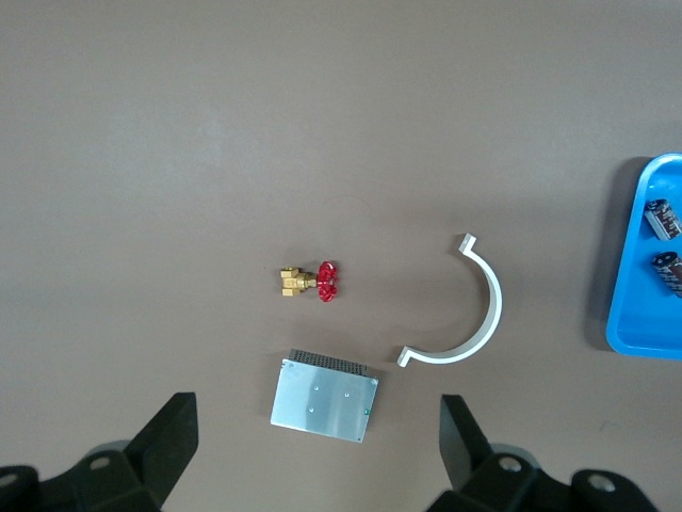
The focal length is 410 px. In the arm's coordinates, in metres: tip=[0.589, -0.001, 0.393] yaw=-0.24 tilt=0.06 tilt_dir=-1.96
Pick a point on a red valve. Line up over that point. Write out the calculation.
Red valve: at (327, 274)
Going straight down, the gripper lands at: (339, 263)
Offset right in the image ≈ -0.014 m
Offset up in the image ≈ -0.009 m
Image right, in the arm's axes = (cos(yaw), sin(yaw)) = (cos(-0.24), sin(-0.24)) = (0.971, -0.238)
Image up, in the arm's axes = (-sin(yaw), cos(yaw)) = (0.238, 0.971)
Move = offset right · image right + offset up · image up = -0.014 · (0.971, -0.238) + (-0.009) · (0.238, 0.971) = (-0.016, -0.005) m
New position = tip + move = (0.589, -0.001) + (-0.016, -0.005) = (0.573, -0.006) m
Length of the move = √((-0.016)² + (-0.005)²) = 0.017 m
Lined up before the move (within 0.02 m)? 0.017 < 0.02, so yes
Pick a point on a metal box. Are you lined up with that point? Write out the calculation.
Metal box: at (325, 394)
Going straight down, the gripper lands at: (339, 263)
Offset right in the image ≈ -0.021 m
Offset up in the image ≈ -0.173 m
Image right, in the arm's axes = (cos(yaw), sin(yaw)) = (cos(-0.24), sin(-0.24)) = (0.971, -0.238)
Image up, in the arm's axes = (-sin(yaw), cos(yaw)) = (0.238, 0.971)
Move = offset right · image right + offset up · image up = -0.021 · (0.971, -0.238) + (-0.173) · (0.238, 0.971) = (-0.062, -0.163) m
New position = tip + move = (0.589, -0.001) + (-0.062, -0.163) = (0.527, -0.164) m
Length of the move = √((-0.062)² + (-0.163)²) = 0.174 m
Lined up (within 0.02 m)? 0.174 ≥ 0.02, so no
